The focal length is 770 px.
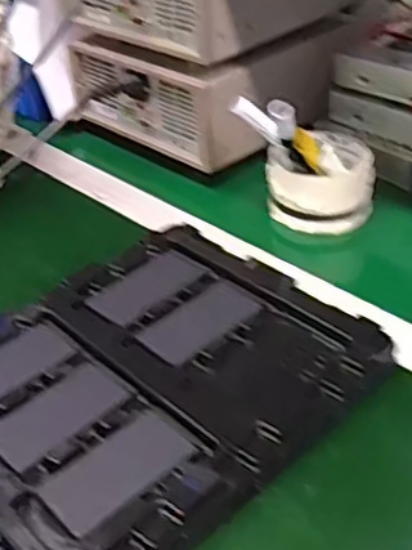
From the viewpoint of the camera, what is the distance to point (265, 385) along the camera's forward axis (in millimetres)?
493

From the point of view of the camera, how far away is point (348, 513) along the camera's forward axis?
0.43m

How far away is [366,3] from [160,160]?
26.9 centimetres

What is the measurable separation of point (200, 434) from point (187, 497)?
0.171 feet

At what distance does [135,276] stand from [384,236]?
0.931ft

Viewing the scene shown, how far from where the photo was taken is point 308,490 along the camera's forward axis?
1.462ft

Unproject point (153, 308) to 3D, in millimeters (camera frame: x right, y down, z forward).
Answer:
(-38, 23, 554)

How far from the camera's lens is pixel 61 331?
0.54 meters

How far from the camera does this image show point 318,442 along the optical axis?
0.47 meters

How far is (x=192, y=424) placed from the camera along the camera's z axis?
0.47 m

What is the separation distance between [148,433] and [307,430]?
0.09 metres

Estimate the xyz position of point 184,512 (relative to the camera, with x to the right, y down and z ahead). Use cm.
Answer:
(-1.2, 12.2, 41.4)

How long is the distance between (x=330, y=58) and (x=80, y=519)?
0.54 meters

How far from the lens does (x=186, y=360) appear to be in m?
0.51

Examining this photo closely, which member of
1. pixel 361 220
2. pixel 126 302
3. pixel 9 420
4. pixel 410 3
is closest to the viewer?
pixel 9 420

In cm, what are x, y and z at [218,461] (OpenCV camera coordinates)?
(0.6, 10.2, 43.5)

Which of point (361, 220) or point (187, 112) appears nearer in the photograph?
point (361, 220)

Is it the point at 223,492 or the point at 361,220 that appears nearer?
the point at 223,492

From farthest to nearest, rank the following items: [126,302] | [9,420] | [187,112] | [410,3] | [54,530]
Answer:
[410,3]
[187,112]
[126,302]
[9,420]
[54,530]

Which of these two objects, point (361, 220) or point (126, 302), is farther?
point (361, 220)

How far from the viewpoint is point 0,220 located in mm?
718

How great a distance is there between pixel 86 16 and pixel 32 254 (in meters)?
0.25

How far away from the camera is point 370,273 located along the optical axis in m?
0.77
